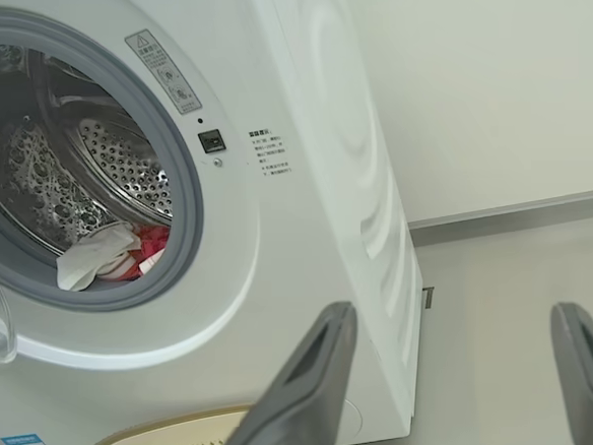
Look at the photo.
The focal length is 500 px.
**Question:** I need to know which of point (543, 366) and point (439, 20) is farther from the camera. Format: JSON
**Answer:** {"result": "point (439, 20)"}

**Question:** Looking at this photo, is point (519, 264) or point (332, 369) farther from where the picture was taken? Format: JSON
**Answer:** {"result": "point (519, 264)"}

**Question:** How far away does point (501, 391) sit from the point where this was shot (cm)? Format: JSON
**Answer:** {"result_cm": 66.2}

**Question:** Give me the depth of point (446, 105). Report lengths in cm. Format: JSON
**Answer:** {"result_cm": 98.0}

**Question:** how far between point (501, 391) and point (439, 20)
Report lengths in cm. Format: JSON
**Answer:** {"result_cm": 65.7}

